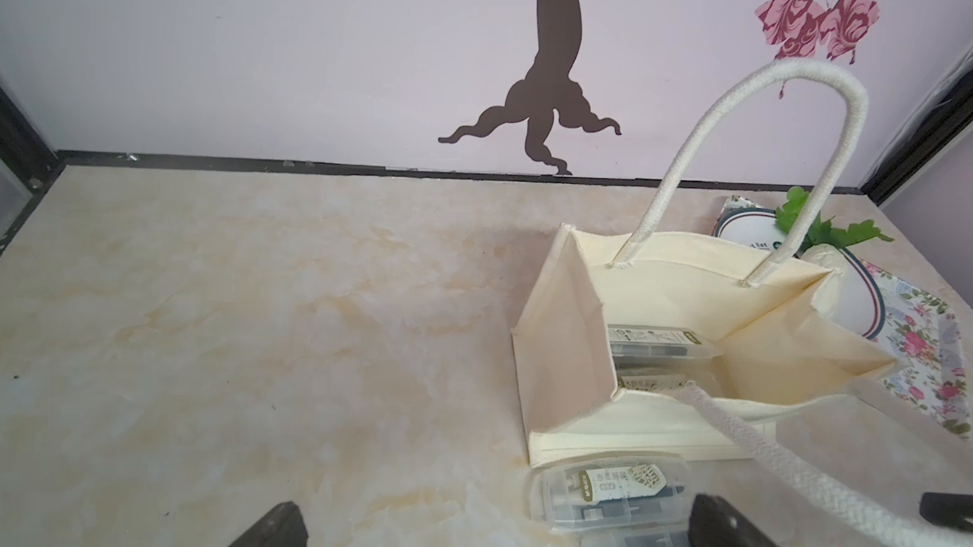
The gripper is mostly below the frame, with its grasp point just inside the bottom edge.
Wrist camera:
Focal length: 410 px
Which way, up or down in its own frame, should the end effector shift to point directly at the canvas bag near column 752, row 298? Down
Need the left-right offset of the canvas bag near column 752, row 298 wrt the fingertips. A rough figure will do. Right by 221 millimetres
